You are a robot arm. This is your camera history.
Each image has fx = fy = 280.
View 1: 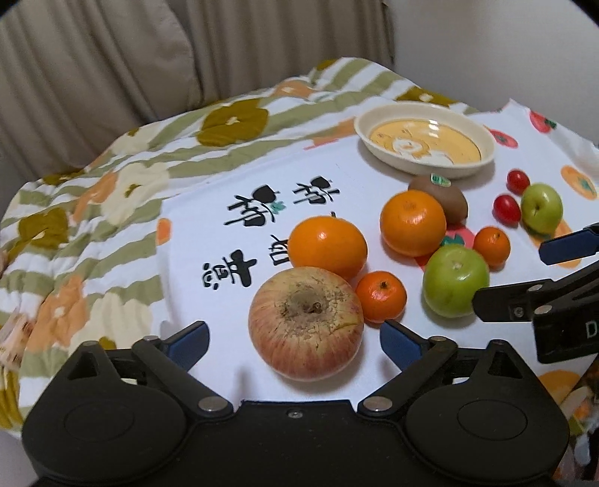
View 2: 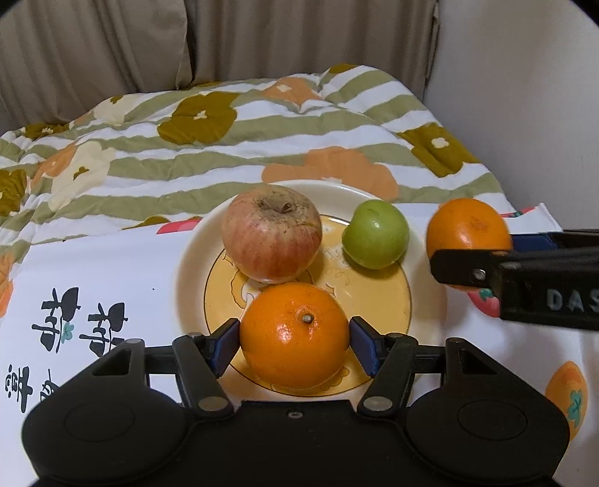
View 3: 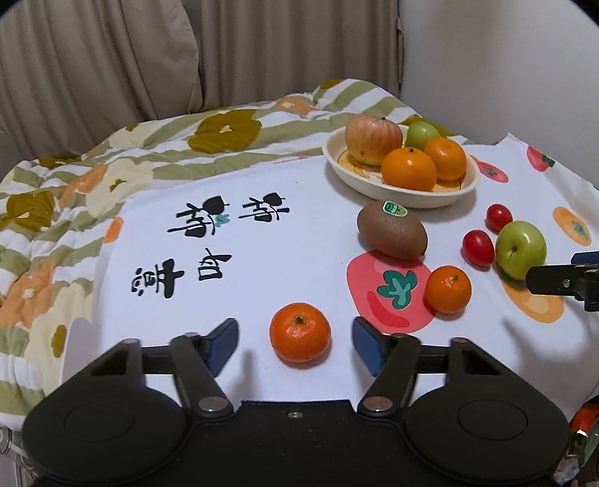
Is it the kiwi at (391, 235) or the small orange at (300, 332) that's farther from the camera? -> The farther one is the kiwi.
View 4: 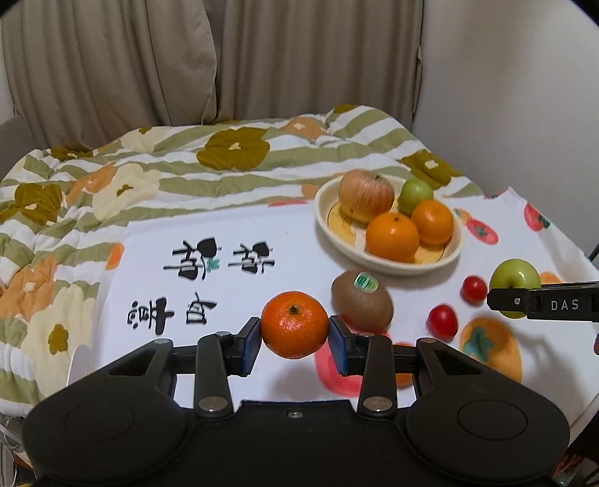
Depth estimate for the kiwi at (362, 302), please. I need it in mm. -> 239 millimetres from the camera.
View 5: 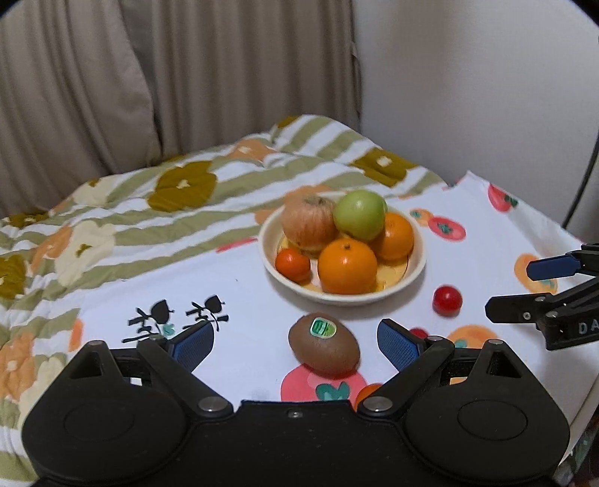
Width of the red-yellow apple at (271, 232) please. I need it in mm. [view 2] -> Around 68 millimetres, I'd say.
